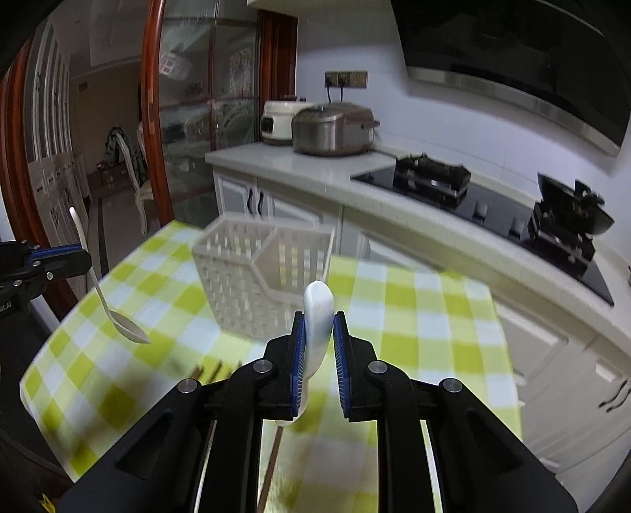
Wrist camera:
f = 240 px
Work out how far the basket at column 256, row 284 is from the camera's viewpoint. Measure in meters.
I'd say 0.247 m.

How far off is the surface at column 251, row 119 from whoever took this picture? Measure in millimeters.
The camera is 1270 mm from the surface at column 251, row 119.

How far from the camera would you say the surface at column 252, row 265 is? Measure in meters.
It's about 0.229 m away.

